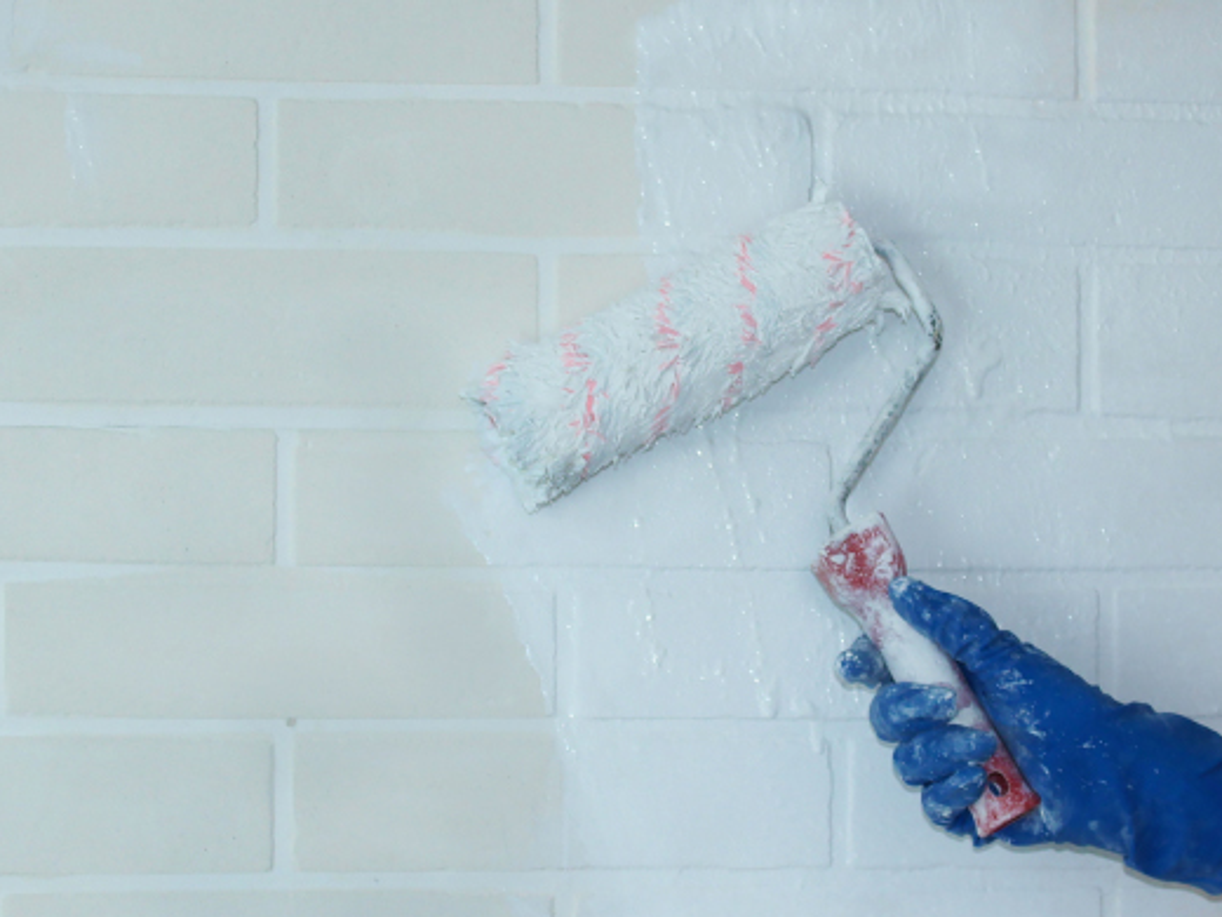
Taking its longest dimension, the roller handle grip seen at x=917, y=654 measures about 0.136m.
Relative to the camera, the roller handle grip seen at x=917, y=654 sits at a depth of 0.698m.
